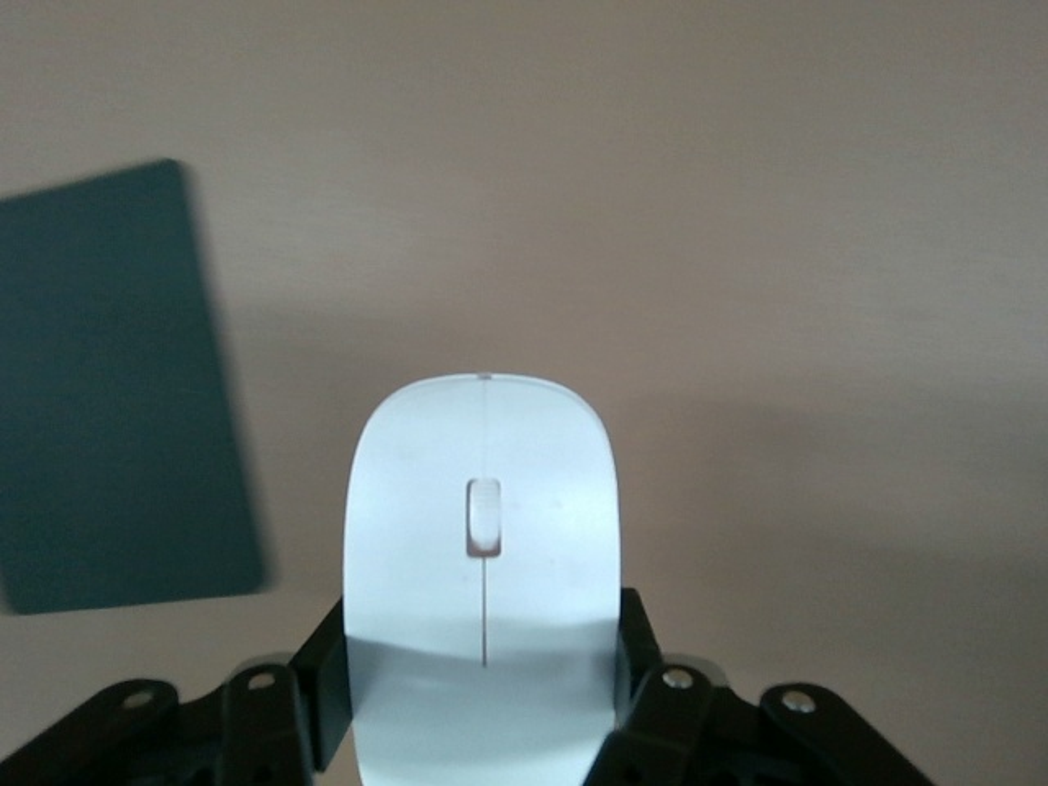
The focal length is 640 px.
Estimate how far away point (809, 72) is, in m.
0.239
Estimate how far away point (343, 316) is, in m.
0.281
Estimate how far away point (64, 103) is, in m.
0.291
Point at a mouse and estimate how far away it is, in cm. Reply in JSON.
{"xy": [482, 577], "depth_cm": 12.7}
